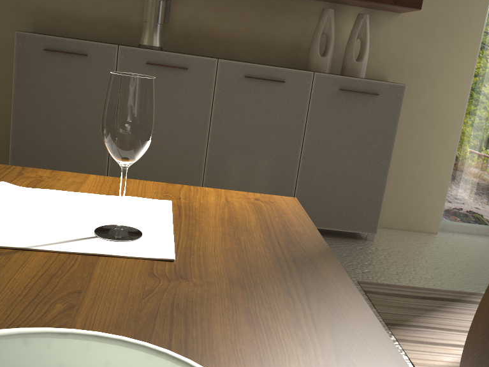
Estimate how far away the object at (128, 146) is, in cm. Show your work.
Endpoints: (133, 73), (115, 240)
True size ≈ 23.9 cm
Apparent size = √((133 - 115)² + (240 - 73)²) = 168 px
Focal length ≈ 570 px
Depth = focal length · true size / apparent size = 570 · 23.9 / 168 = 81.1 cm
